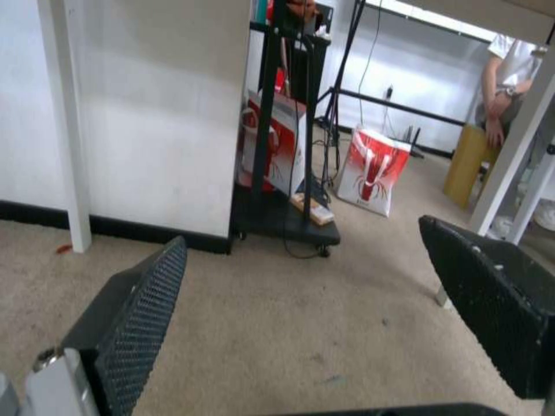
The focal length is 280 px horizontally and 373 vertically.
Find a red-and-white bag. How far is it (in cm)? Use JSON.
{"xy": [373, 170], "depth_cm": 139.8}
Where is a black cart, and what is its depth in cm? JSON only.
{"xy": [284, 214], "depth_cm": 107.3}
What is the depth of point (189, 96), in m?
0.76
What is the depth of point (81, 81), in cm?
71.9
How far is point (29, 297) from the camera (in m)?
0.65
